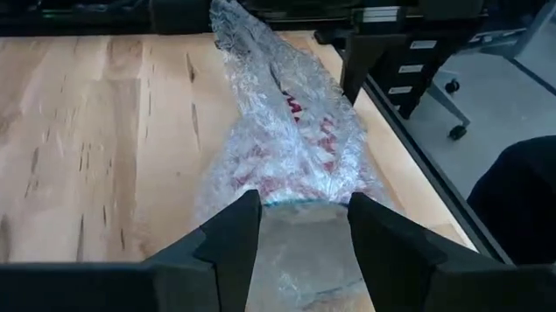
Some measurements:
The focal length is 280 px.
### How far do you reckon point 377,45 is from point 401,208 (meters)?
0.119 m

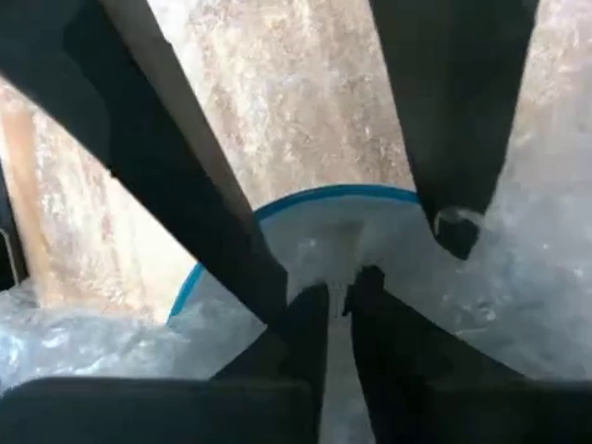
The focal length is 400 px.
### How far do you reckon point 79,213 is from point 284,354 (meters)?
0.196 m

